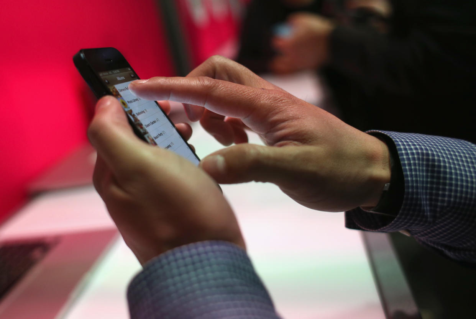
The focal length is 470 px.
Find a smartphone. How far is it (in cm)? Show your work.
Pixel: (135, 108)
Edge pixels: (82, 49), (196, 164)
Span in pixels = √((196 - 82)² + (164 - 49)²) = 162 px
True span ≈ 10.3 cm
Depth = focal length · true span / span in pixels = 470 · 10.3 / 162 = 29.9 cm
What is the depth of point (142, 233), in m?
0.254
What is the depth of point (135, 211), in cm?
25.3
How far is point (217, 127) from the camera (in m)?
0.383
